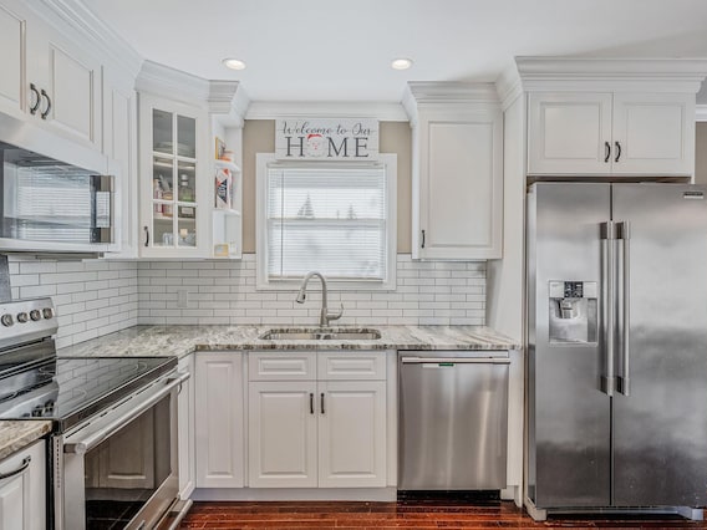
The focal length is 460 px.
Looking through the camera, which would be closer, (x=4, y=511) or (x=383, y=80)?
(x=4, y=511)

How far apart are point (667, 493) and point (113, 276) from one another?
3.31 metres

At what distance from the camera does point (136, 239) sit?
255 centimetres

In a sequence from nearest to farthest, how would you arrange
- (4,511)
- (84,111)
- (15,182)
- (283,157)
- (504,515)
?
(4,511) < (15,182) < (84,111) < (504,515) < (283,157)

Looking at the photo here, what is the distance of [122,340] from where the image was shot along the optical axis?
2.62 m

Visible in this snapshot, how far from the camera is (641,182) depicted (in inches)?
103

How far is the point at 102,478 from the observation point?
1.59m

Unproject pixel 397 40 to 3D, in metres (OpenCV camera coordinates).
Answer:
(0.21, -1.08, 2.24)

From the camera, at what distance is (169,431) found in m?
2.18

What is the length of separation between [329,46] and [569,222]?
1.49m

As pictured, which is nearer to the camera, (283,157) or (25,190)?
(25,190)

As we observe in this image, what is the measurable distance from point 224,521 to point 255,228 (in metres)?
1.77

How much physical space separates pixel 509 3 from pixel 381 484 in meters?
2.43

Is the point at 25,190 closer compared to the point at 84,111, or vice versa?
the point at 25,190

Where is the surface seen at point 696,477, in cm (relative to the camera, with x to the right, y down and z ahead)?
(176, 109, 237)

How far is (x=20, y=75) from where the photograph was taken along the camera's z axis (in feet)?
5.45

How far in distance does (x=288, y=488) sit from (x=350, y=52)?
237 cm

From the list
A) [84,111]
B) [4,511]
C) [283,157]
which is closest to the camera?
[4,511]

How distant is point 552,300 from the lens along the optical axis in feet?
7.76

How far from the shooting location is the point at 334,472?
2552 millimetres

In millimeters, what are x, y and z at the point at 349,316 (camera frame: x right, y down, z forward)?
(-29, 357, 3209)

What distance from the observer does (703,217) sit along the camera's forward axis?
7.65 ft

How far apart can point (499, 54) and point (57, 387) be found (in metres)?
2.48
